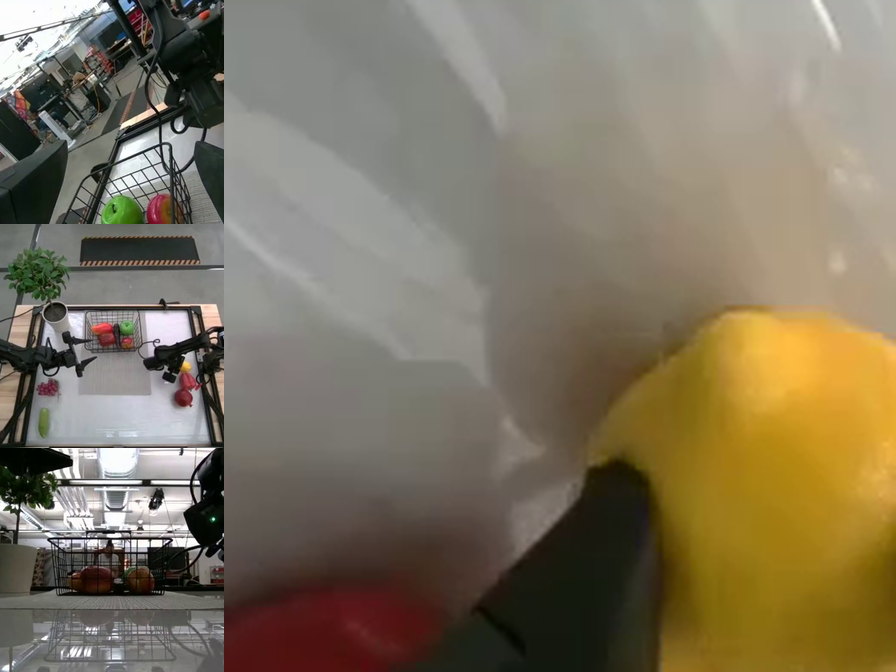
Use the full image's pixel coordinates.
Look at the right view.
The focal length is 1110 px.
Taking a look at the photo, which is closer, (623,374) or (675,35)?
(675,35)

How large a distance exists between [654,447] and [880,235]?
3.8cm

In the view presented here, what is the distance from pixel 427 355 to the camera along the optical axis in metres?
0.12

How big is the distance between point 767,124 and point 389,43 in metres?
0.04

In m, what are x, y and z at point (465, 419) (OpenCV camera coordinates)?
(-0.010, 0.009, 0.124)

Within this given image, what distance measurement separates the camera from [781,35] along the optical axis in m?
0.10

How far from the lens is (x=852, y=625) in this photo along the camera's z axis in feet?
0.32

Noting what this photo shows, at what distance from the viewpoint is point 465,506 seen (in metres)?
0.13

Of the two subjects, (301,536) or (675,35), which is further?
(301,536)

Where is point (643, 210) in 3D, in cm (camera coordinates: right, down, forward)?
(0.9, -1.2, 11.1)

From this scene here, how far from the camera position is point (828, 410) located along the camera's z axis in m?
0.10

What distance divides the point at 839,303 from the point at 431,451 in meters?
0.05

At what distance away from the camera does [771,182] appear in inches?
4.44

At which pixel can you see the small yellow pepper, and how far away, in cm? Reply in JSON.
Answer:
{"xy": [790, 602], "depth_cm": 9.8}

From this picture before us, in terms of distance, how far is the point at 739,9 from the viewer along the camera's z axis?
0.325 ft

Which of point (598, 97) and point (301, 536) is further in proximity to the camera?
point (301, 536)

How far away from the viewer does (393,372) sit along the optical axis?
0.12m

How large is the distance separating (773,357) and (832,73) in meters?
0.03
